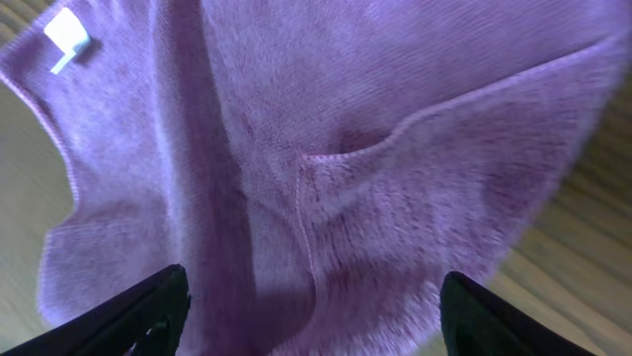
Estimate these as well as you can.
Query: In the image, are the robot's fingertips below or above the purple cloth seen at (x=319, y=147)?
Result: Below.
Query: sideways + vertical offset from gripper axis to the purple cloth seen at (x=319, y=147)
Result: Right: 0.003 meters / up: 0.020 meters.
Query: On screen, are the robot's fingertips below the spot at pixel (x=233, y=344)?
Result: No.
